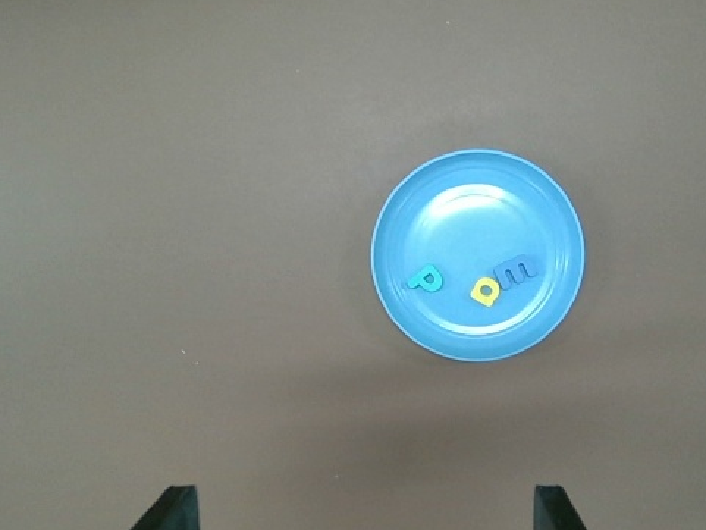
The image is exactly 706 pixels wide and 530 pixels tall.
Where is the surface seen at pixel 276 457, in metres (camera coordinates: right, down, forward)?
(-0.078, 0.198, 0.587)

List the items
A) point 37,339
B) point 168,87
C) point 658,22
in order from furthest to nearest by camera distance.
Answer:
point 37,339, point 168,87, point 658,22

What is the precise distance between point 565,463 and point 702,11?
44.6 centimetres

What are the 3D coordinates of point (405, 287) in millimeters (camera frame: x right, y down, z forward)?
(52, 21, 545)

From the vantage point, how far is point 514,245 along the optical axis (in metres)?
0.532

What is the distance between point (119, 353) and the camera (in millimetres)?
605

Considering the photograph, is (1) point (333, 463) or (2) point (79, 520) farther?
(2) point (79, 520)

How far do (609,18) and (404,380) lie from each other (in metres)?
0.394

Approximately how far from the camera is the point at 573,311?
53.3 cm

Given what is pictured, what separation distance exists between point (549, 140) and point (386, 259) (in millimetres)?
191

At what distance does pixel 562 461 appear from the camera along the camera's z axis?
54.3 centimetres

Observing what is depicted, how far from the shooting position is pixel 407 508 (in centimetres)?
57.0

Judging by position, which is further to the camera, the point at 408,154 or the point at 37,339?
the point at 37,339

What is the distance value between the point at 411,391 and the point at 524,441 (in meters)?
0.123

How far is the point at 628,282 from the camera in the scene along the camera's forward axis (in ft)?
1.716

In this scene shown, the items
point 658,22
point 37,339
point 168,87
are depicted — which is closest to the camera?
point 658,22

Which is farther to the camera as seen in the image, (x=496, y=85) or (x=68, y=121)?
(x=68, y=121)

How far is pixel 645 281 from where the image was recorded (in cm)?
52.1

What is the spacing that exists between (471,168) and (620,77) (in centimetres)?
16.2

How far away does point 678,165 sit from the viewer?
0.509m

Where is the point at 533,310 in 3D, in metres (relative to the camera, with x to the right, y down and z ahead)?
(0.172, 0.043, 0.526)

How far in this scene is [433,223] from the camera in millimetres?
542

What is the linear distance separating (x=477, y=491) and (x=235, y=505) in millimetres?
253
